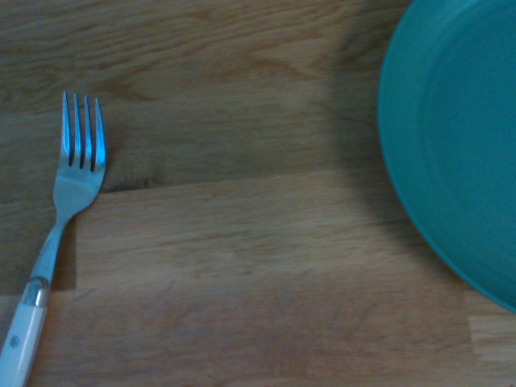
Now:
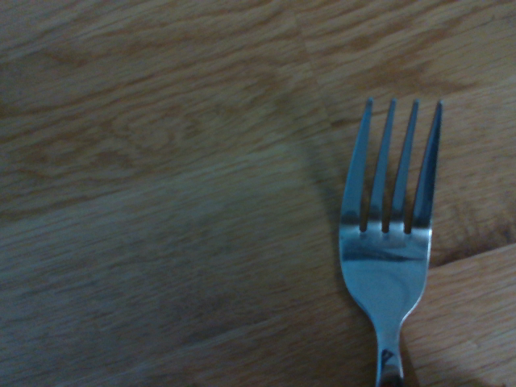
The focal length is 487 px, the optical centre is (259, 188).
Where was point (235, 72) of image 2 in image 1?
[36, 71]
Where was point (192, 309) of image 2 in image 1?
out of view
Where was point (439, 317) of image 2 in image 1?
[97, 219]
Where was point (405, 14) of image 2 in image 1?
[130, 54]
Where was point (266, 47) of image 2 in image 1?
[55, 61]
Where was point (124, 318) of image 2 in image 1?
out of view
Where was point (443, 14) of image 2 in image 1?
[150, 57]
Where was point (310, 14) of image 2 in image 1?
[82, 46]
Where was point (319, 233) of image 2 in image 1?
[51, 163]
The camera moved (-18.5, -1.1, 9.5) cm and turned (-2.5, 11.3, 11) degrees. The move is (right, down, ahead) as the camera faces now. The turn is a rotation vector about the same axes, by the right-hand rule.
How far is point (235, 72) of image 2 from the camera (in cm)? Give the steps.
Match in image 1: (36, 71)
Lens distortion: small
Without the rotation = (36, 71) rotated by (2.5, -11.3, -11) degrees = (-121, 93)
Shift in x = -121 - 235 = -356 px
Pixels from centre = -121 - 259 = -380 px
Depth = (focal length × move right - pixels from centre × move ahead) / shift = (487 × (-18.5) - (-380) × 9.5) / (-356) = (-9009.5 - (-3610)) / (-356) = -5399.5 / (-356) = 15.2 cm
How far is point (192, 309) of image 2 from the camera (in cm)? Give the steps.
Match in image 1: out of view, so can't triangulate
Depth by eye ≈ 14.5 cm
